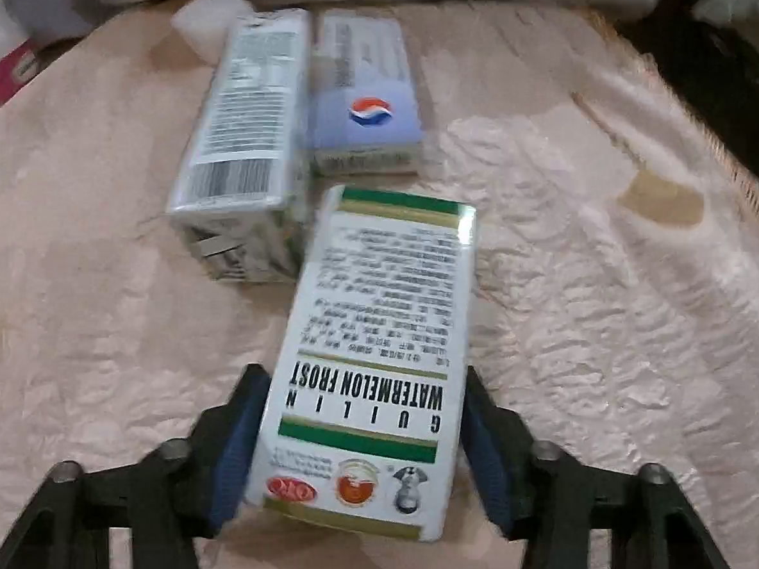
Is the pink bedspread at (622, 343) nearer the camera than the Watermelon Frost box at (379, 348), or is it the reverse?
Looks like the Watermelon Frost box.

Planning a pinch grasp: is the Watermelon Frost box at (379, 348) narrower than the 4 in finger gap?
Yes.

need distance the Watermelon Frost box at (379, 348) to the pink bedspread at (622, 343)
Around 9.9 cm.

